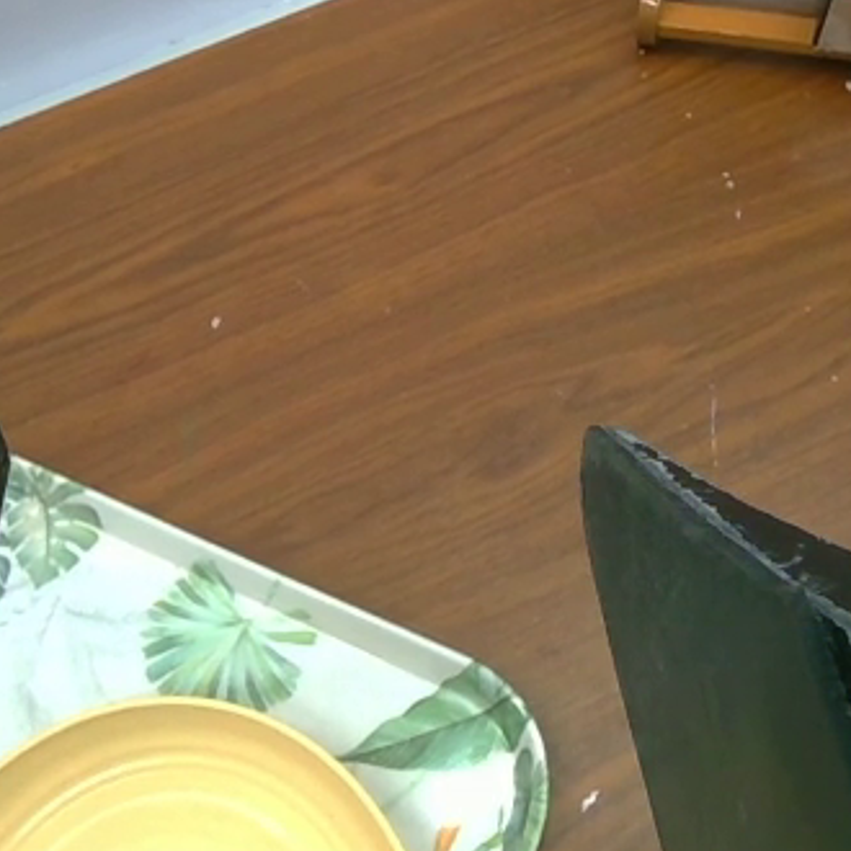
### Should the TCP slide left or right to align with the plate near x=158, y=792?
Left.

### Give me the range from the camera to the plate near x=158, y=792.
37.0 cm.

